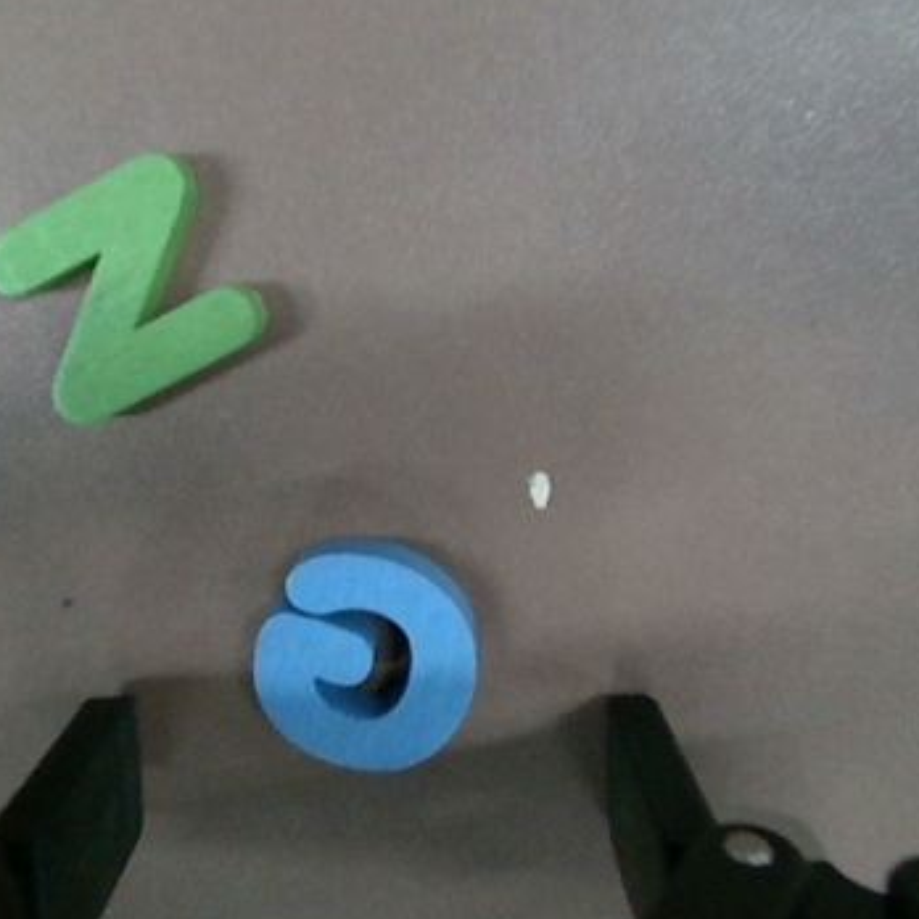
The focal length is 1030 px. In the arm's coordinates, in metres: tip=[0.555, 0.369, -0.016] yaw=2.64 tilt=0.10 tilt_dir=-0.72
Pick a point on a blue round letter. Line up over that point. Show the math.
Blue round letter: pixel (315, 650)
Where the gripper would land: (369, 730)
Gap right in the picture ≈ -0.004 m
Gap up in the picture ≈ 0.022 m
Picture right, in the arm's axes = (cos(yaw), sin(yaw)) = (cos(2.64), sin(2.64)) = (-0.877, 0.481)
Picture up, in the arm's axes = (-sin(yaw), cos(yaw)) = (-0.481, -0.877)
Move = gap right × picture right + gap up × picture up = -0.004 × (-0.877, 0.481) + 0.022 × (-0.481, -0.877) = (-0.007, -0.021) m
Goal = tip + move = (0.555, 0.369) + (-0.007, -0.021) = (0.548, 0.348) m
Length of the move = √((-0.007)² + (-0.021)²) = 0.022 m
Lined up already (within 0.02 m)? 0.022 ≥ 0.02, so no
